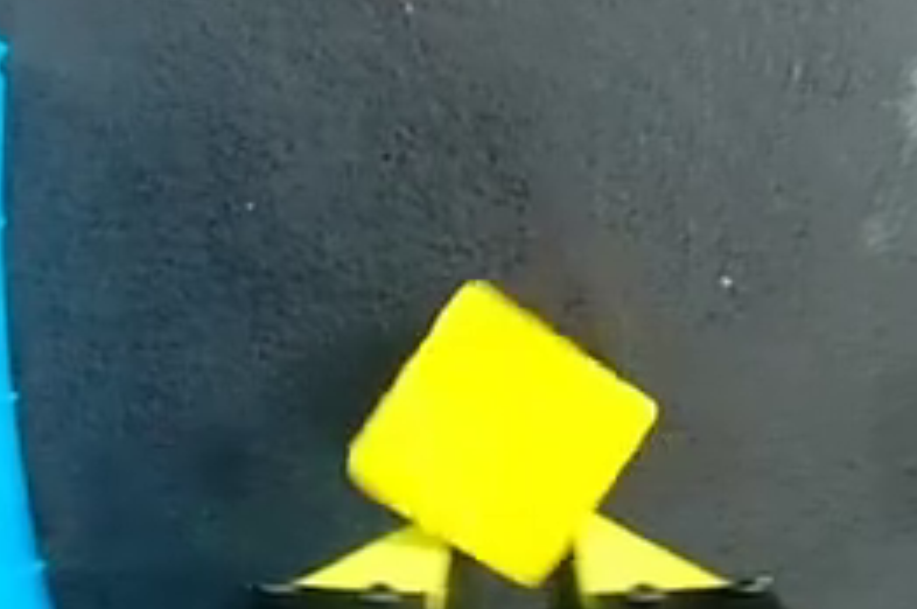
How broad is the yellow cube at (505,425)? Use cm. -> 3.5
Please report the distance between the lens and the yellow cube at (505,425). Use cm. -> 10.1
